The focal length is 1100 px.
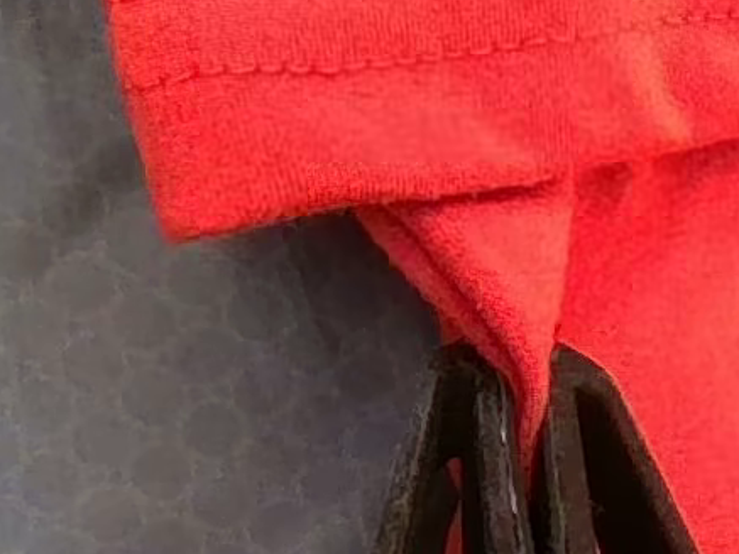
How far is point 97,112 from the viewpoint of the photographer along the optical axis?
0.13 m

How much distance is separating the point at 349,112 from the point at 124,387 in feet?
0.14

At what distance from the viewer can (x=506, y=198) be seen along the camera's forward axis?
5.00 inches

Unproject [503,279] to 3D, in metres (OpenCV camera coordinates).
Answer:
(0.015, 0.001, 0.119)

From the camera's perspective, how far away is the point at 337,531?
14.0 cm

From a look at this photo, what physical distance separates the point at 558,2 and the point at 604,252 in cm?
3.2

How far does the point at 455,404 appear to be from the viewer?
4.54 inches

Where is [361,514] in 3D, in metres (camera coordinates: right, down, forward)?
(-0.001, 0.031, 0.142)

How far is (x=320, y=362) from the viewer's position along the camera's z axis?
0.14 m

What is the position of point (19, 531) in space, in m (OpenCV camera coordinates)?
(-0.042, 0.030, 0.130)

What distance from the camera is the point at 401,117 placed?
0.12 meters

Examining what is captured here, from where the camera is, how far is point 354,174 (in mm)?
119

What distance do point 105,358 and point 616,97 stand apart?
2.69 inches

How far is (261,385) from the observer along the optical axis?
0.14 meters

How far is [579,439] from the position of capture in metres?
0.11

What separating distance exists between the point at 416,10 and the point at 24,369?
0.201 feet
